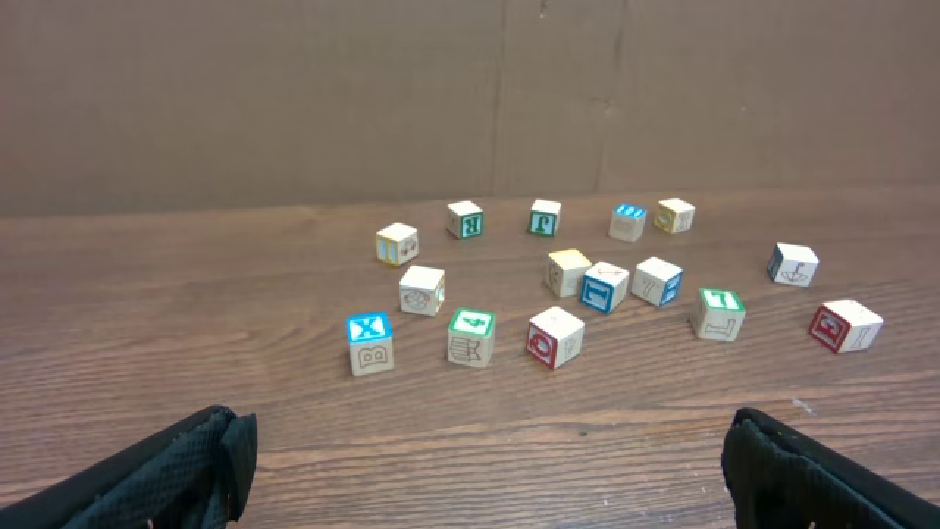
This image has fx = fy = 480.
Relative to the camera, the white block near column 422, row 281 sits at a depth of 400 mm.
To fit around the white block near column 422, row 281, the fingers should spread 37 mm.
